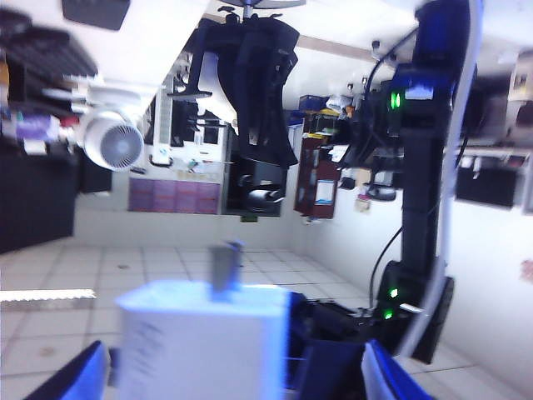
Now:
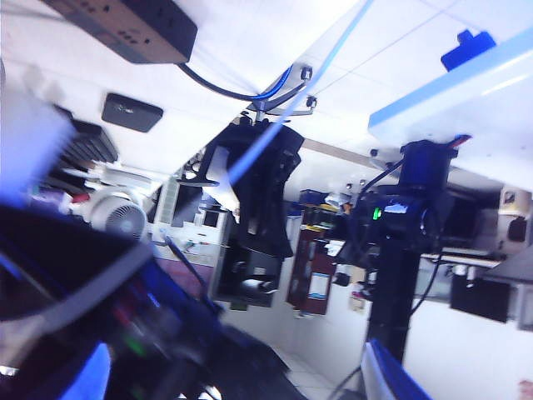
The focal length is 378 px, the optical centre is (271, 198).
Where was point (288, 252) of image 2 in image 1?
[293, 159]
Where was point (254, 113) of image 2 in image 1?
[241, 9]
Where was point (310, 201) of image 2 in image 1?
[310, 107]
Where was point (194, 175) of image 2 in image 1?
[185, 87]
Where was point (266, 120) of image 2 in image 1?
[254, 15]
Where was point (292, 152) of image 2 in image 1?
[288, 50]
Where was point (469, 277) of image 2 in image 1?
[475, 169]
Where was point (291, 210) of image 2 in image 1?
[291, 119]
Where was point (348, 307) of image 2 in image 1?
[355, 209]
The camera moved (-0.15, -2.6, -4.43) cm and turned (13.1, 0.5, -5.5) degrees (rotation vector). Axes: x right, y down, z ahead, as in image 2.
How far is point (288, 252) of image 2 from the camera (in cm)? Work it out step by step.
In image 1: (293, 159)
Lens distortion: small
Corrected for the turn = (293, 159) rotated by (-13.1, -0.5, 5.5) degrees = (289, 248)
Disparity in y = 248 − 252 = -4 px, too small to triangulate
Estimated depth ≈ 216.2 cm
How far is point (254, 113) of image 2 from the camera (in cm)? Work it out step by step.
In image 1: (241, 9)
Lens distortion: small
Corrected for the turn = (241, 9) rotated by (-13.1, -0.5, 5.5) degrees = (253, 105)
Disparity in y = 105 − 113 = -8 px, too small to triangulate
Estimated depth ≈ 221.6 cm
